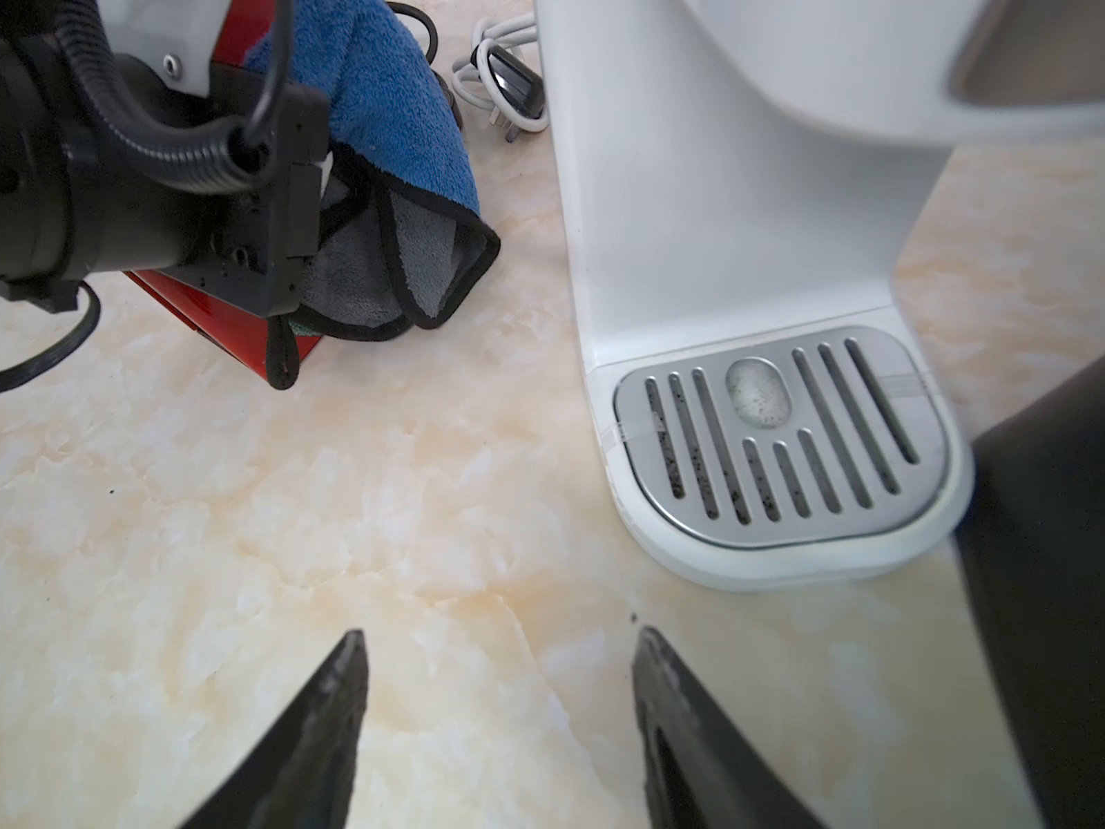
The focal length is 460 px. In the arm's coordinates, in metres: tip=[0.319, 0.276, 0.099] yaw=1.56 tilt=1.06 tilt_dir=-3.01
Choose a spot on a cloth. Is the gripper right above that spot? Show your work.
Cloth: pixel (396, 94)
Spot straight below the gripper: (562, 689)
Gap right in the picture ≈ -0.043 m
Gap up in the picture ≈ 0.200 m
Picture right, in the arm's axes = (cos(yaw), sin(yaw)) = (cos(1.56), sin(1.56)) = (0.011, 1.000)
Picture up, in the arm's axes = (-sin(yaw), cos(yaw)) = (-1.000, 0.011)
Move = gap right * picture right + gap up * picture up = -0.043 * (0.011, 1.000) + 0.200 * (-1.000, 0.011) = (-0.200, -0.041) m
Target = tip + move = (0.319, 0.276) + (-0.200, -0.041) = (0.119, 0.235) m
Distance to move = sqrt((-0.200)^2 + (-0.041)^2) = 0.204 m
Lined up (within 0.02 m)? 0.204 >= 0.02, so no
